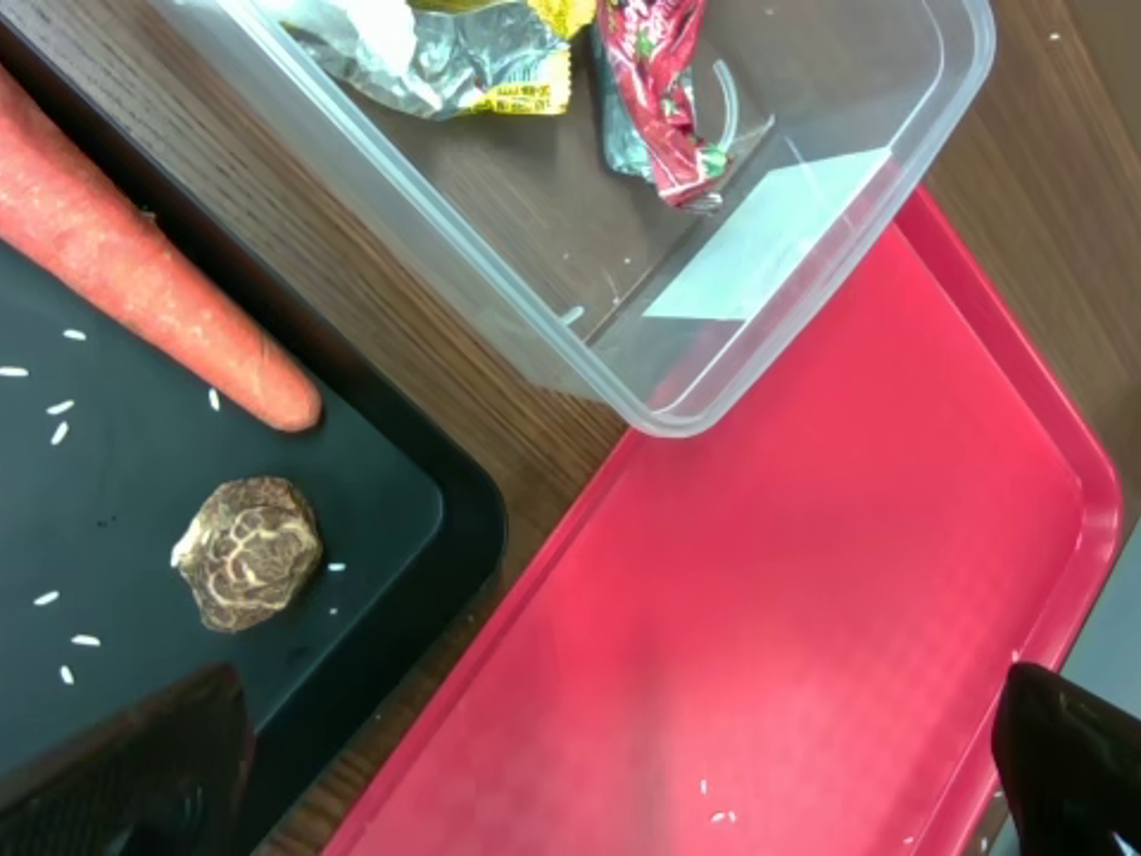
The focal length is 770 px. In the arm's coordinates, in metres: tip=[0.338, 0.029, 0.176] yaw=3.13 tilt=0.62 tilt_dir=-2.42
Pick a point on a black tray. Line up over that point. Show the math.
Black tray: pixel (402, 495)
Where the gripper would land: (367, 500)
Error right in the picture ≈ 0.012 m
Error up in the picture ≈ 0.001 m
Picture right, in the arm's axes = (cos(yaw), sin(yaw)) = (cos(3.13), sin(3.13)) = (-1.000, 0.012)
Picture up, in the arm's axes = (-sin(yaw), cos(yaw)) = (-0.012, -1.000)
Move = error right * picture right + error up * picture up = 0.012 * (-1.000, 0.012) + 0.001 * (-0.012, -1.000) = (-0.012, -0.001) m
Target = tip + move = (0.338, 0.029) + (-0.012, -0.001) = (0.326, 0.028) m
Distance to move = sqrt((-0.012)^2 + (-0.001)^2) = 0.012 m
Lined up before moving (within 0.02 m)? 0.012 < 0.02, so yes
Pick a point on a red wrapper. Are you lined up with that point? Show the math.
Red wrapper: pixel (683, 153)
Where the gripper would land: (367, 500)
Error right in the picture ≈ 0.108 m
Error up in the picture ≈ 0.124 m
Picture right, in the arm's axes = (cos(yaw), sin(yaw)) = (cos(3.13), sin(3.13)) = (-1.000, 0.012)
Picture up, in the arm's axes = (-sin(yaw), cos(yaw)) = (-0.012, -1.000)
Move = error right * picture right + error up * picture up = 0.108 * (-1.000, 0.012) + 0.124 * (-0.012, -1.000) = (-0.109, -0.123) m
Target = tip + move = (0.338, 0.029) + (-0.109, -0.123) = (0.229, -0.094) m
Distance to move = sqrt((-0.109)^2 + (-0.123)^2) = 0.164 m
Lined up (within 0.02 m)? 0.164 >= 0.02, so no
